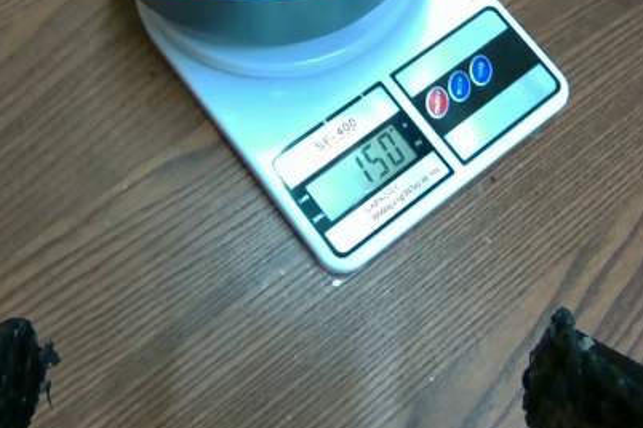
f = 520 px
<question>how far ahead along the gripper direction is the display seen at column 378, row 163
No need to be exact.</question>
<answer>about 14 centimetres</answer>
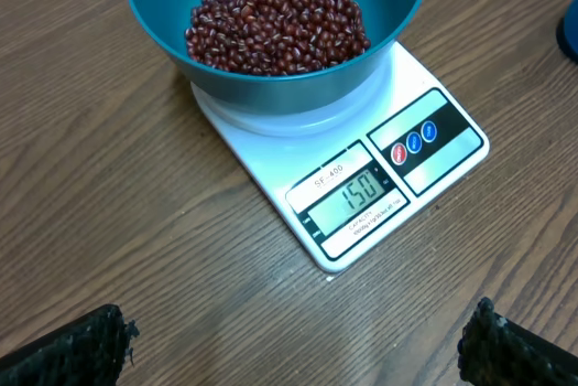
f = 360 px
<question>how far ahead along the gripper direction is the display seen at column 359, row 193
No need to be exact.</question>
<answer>about 15 centimetres</answer>
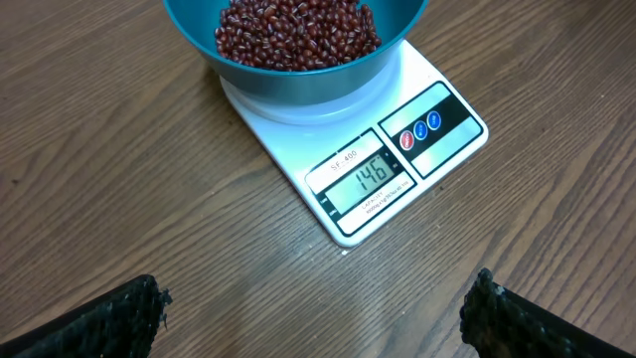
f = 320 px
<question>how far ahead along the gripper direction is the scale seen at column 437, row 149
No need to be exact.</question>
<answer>about 16 centimetres</answer>
